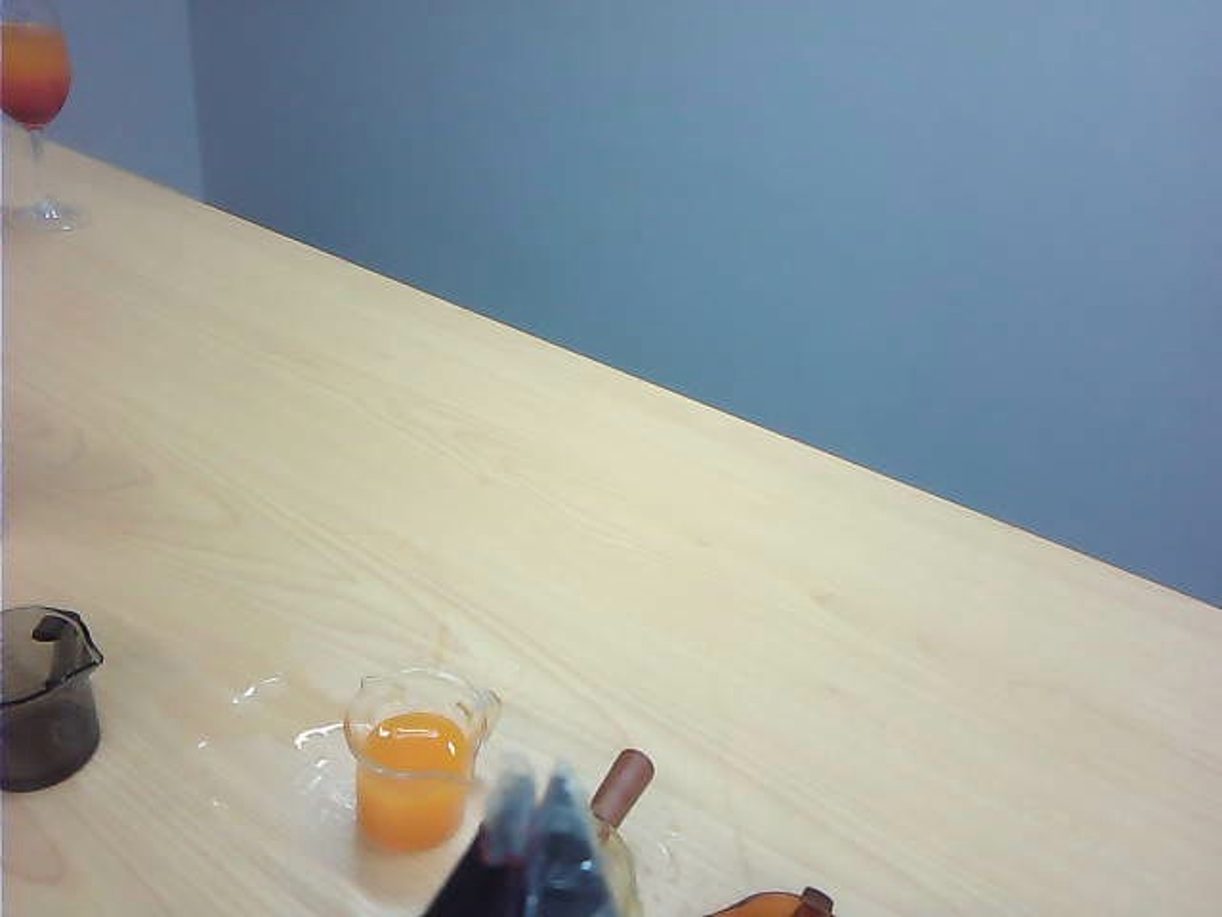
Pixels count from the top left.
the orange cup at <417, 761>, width 2.5 inches.
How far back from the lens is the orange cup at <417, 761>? 15.1 inches.
